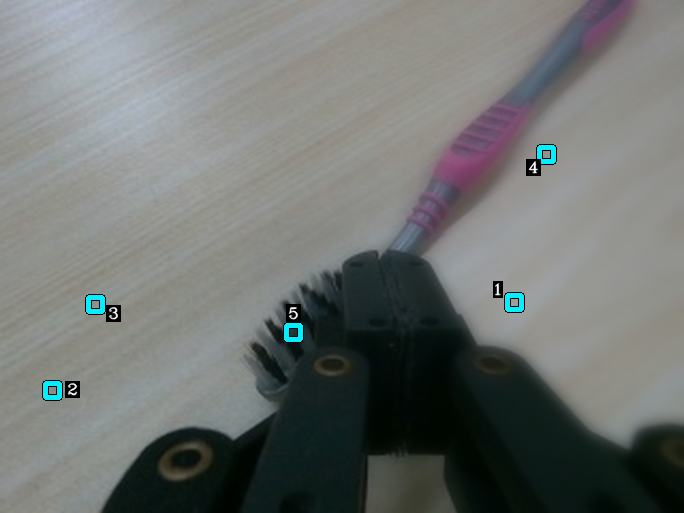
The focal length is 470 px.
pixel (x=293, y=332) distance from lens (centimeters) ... 10
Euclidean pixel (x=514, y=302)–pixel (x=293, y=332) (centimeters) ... 6
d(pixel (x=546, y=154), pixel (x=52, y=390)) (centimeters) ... 15
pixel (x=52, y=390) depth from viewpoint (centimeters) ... 12
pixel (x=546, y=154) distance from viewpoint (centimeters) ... 13
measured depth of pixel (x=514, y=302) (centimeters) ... 11
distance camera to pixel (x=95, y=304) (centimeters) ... 13
